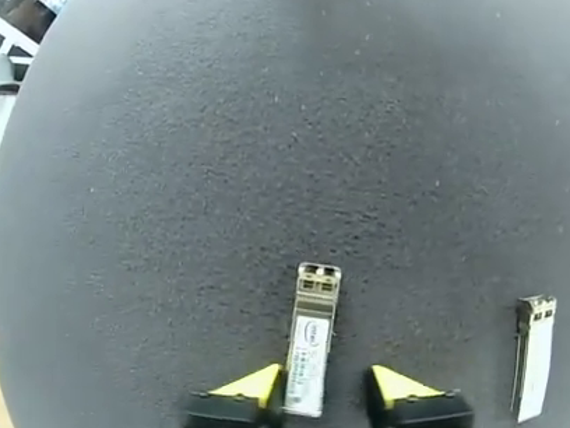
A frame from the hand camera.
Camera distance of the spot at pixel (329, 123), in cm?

10.9

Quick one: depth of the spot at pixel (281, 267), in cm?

10.2

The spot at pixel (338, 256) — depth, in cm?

9.9

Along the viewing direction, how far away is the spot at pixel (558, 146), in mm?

91

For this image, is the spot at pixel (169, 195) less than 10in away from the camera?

yes

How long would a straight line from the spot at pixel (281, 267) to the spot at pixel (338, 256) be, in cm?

2.0

